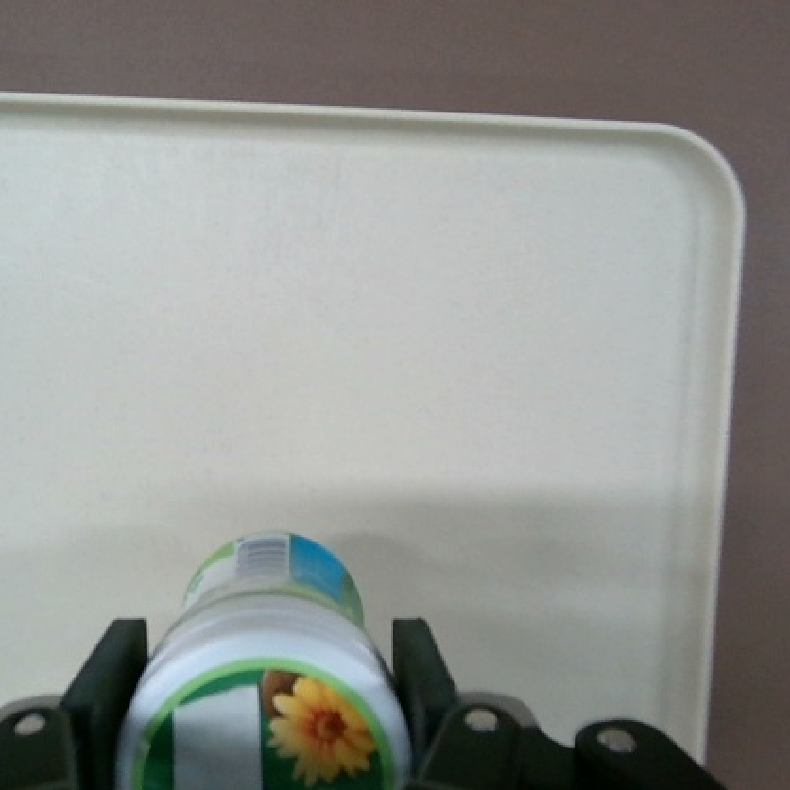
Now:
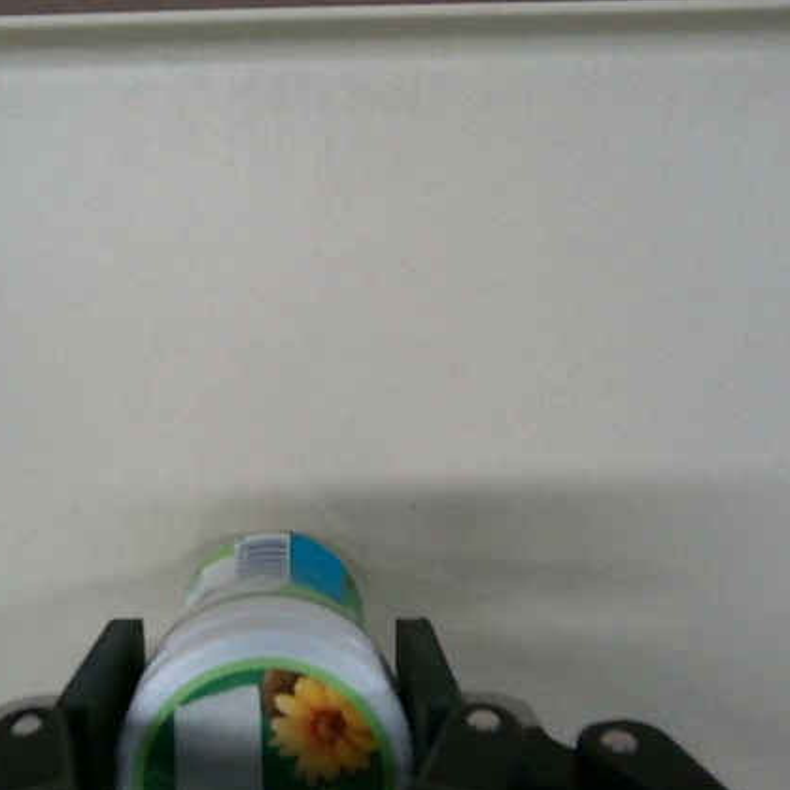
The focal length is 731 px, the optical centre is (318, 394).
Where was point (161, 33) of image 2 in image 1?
[143, 111]
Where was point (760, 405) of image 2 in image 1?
[587, 431]
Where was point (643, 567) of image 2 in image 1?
[487, 550]
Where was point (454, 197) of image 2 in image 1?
[361, 254]
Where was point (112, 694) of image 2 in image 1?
on the gripper
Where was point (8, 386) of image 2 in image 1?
[6, 375]
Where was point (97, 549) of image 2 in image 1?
[66, 505]
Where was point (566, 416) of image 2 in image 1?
[435, 429]
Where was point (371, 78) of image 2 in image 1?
[303, 157]
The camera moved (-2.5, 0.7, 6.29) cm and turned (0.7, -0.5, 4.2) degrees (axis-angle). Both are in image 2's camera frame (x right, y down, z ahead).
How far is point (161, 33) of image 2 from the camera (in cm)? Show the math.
Match in image 1: (143, 111)
Lens distortion: small
With the camera's turn undone = (143, 111) rotated by (-0.7, 0.5, -4.2) degrees = (131, 135)
Parallax in y = 135 − 33 = 102 px
Pixels from centre = 135 − 394 = -259 px
Depth = (focal length × move down − pixels from centre × move ahead) ÷ parallax = (731 × 0.7 − (-259) × 6.29) ÷ 102 = (511.7 − (-1629.11)) ÷ 102 = 2140.81 ÷ 102 = 21.0 cm
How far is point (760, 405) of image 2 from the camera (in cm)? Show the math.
Match in image 1: (587, 431)
Lens distortion: small
With the camera's turn undone = (587, 431) rotated by (-0.7, 0.5, -4.2) degrees = (597, 420)
Parallax in x = 597 − 760 = -163 px
Pixels from centre = 597 − 318 = 279 px
Depth = (focal length × move right − pixels from centre × move ahead) ÷ parallax = (731 × (-2.5) − 279 × 6.29) ÷ (-163) = (-1827.5 − 1754.91) ÷ (-163) = -3582.41 ÷ (-163) = 22.0 cm
